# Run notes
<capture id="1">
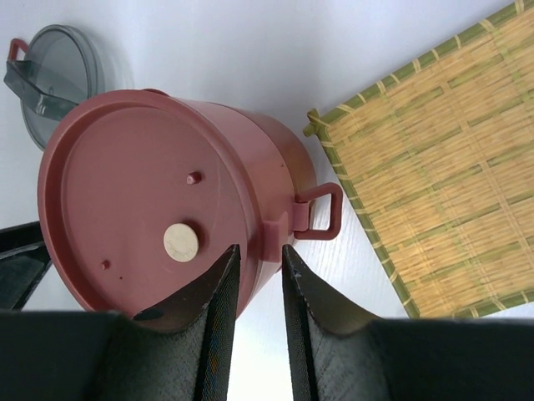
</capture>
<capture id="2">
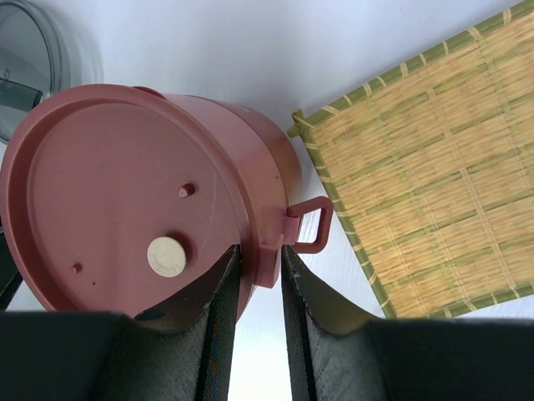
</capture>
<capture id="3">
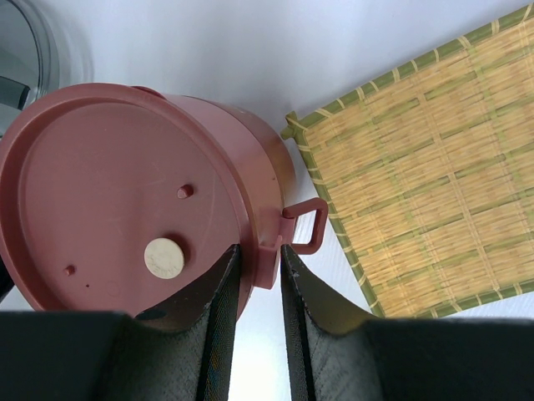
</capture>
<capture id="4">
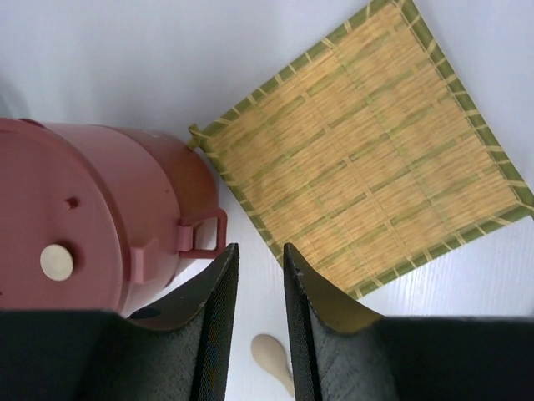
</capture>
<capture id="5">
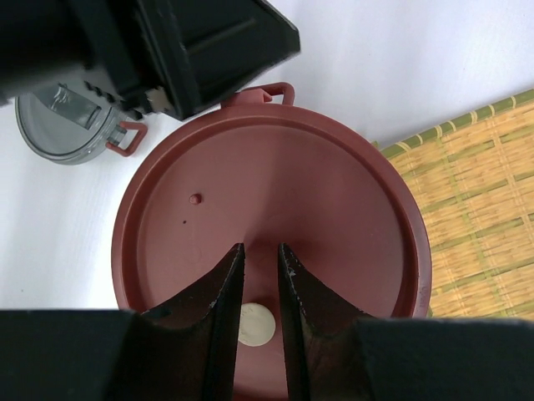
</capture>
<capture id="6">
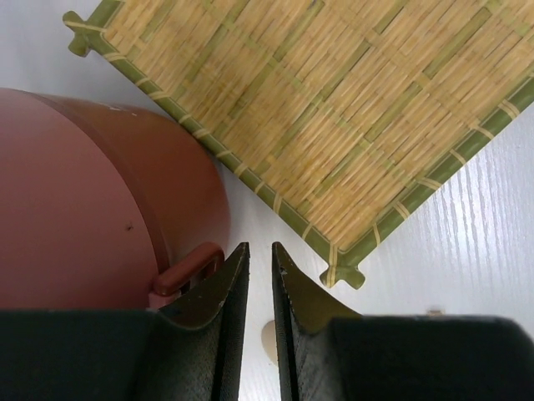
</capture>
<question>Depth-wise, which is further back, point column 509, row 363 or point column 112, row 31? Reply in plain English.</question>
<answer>It would be point column 112, row 31.</answer>
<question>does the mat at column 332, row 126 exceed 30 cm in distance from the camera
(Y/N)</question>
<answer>N.</answer>
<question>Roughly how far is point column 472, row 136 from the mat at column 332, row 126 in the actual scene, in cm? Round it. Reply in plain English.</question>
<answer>It's about 7 cm.</answer>
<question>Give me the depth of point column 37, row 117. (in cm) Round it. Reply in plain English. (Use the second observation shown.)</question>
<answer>Maybe 15 cm.</answer>
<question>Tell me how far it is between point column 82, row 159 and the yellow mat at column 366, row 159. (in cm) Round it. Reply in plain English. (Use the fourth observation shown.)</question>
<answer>Just about 22 cm.</answer>
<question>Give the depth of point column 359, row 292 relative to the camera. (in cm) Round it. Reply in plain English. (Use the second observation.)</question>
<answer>Its depth is about 31 cm.</answer>
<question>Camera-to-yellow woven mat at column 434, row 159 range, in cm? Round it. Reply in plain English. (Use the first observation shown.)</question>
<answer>Depth: 27 cm.</answer>
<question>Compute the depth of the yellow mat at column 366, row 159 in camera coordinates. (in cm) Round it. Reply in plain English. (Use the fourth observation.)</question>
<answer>I'd estimate 29 cm.</answer>
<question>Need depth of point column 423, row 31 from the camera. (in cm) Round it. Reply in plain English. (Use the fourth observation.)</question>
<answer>I'd say 25 cm.</answer>
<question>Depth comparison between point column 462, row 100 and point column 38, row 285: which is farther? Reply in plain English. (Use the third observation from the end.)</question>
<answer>It's point column 462, row 100.</answer>
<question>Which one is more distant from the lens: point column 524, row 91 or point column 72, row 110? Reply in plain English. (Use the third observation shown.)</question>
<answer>Probably point column 524, row 91.</answer>
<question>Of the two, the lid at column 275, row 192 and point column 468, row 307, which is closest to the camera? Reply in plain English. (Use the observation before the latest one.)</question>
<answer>The lid at column 275, row 192 is nearer the lens.</answer>
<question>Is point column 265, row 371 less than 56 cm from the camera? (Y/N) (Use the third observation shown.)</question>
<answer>Y.</answer>
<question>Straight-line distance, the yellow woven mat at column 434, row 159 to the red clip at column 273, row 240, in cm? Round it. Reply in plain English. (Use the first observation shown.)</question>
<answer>Around 18 cm.</answer>
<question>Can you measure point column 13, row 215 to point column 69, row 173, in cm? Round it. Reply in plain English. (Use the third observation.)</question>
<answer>Just about 4 cm.</answer>
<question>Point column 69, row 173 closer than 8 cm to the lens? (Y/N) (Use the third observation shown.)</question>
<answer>N.</answer>
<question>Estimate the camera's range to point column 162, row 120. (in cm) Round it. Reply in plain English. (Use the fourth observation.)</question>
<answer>Looks like 33 cm.</answer>
